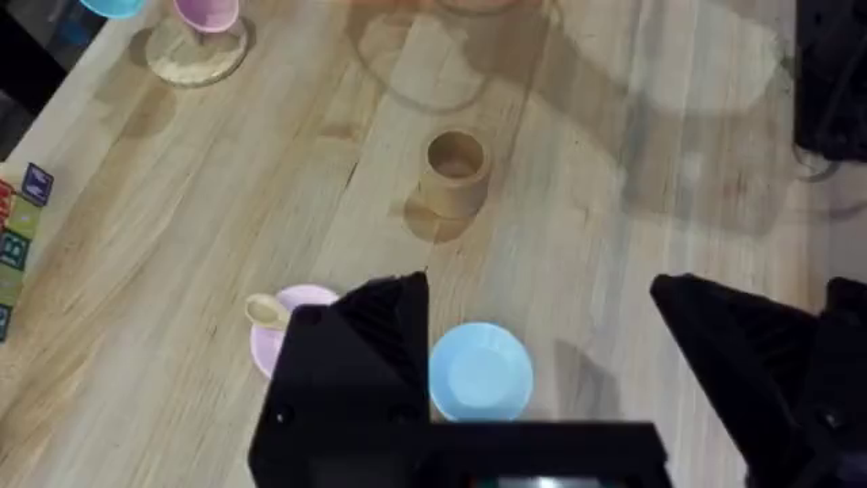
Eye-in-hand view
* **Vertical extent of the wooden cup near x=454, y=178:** 5.8 cm
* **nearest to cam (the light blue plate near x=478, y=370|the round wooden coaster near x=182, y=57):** the light blue plate
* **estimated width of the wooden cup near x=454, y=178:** 5.2 cm
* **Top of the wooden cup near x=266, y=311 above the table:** 1.8 cm
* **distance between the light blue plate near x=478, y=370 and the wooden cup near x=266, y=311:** 16.9 cm
